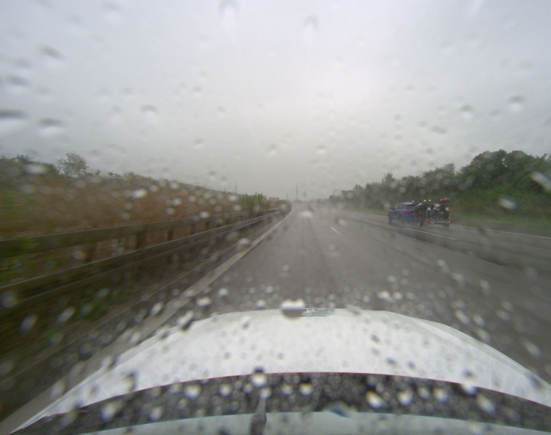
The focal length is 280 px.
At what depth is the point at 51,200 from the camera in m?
3.91

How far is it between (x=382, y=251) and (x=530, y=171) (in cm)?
2364

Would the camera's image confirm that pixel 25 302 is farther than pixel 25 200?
No

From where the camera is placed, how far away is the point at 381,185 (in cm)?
7076

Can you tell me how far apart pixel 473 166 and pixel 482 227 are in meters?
18.8

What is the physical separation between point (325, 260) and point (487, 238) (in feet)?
26.3

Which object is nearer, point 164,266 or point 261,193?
point 164,266

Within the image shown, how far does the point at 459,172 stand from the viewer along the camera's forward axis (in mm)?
34119

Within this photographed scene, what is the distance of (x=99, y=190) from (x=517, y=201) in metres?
28.4

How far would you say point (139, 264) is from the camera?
4.94 metres

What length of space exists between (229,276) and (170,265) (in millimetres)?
1729

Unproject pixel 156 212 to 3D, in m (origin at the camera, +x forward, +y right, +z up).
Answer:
(6.66, -2.64, 0.12)

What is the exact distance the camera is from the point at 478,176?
29275 millimetres

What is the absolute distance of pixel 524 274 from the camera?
17.7 feet

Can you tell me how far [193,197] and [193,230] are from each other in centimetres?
106

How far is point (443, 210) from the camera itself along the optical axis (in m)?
16.1

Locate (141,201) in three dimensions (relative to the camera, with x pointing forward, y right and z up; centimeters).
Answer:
(596, -267, 33)

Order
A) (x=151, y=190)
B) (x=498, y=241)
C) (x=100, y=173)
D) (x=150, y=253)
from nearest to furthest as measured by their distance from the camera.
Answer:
(x=150, y=253), (x=100, y=173), (x=151, y=190), (x=498, y=241)

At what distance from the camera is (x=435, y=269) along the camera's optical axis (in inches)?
240

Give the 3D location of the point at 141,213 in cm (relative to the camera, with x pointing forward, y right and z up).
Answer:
(651, -291, 11)

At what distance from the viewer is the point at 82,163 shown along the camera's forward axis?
1511 inches

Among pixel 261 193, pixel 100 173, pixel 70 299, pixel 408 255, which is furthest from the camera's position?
pixel 261 193
